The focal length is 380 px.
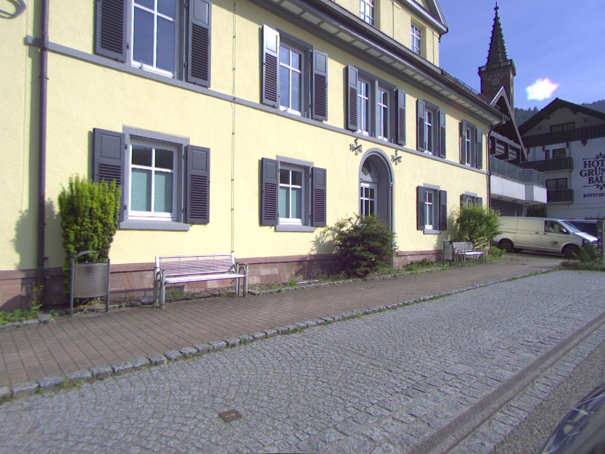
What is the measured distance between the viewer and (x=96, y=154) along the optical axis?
636 centimetres

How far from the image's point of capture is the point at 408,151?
1365cm

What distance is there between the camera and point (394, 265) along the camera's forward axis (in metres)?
11.2

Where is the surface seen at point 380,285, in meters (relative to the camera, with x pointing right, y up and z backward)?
(1.84, -1.32, -8.99)

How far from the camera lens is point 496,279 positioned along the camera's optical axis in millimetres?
10471

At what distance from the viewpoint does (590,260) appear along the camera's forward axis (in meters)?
14.7

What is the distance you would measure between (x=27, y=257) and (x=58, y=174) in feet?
4.49

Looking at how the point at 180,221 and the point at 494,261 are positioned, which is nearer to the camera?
the point at 180,221

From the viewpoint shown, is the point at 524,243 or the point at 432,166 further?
the point at 524,243

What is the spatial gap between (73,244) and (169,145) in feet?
9.06

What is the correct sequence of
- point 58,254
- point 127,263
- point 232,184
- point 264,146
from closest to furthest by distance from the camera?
1. point 58,254
2. point 127,263
3. point 232,184
4. point 264,146

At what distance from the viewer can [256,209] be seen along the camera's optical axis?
29.1ft

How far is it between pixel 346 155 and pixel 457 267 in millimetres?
5459

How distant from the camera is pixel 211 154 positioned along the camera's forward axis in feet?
26.4

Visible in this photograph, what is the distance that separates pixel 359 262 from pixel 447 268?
4.22 m

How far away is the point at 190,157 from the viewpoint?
25.1ft

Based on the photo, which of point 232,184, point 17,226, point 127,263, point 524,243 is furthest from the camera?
point 524,243

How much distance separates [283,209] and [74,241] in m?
5.16

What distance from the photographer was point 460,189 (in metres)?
16.6

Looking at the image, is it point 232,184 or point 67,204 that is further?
point 232,184

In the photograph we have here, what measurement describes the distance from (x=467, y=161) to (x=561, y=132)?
3234 centimetres

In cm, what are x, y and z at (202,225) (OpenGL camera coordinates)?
(-212, 3, -787)

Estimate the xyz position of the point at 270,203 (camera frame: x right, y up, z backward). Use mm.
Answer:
(-774, 549, -9110)
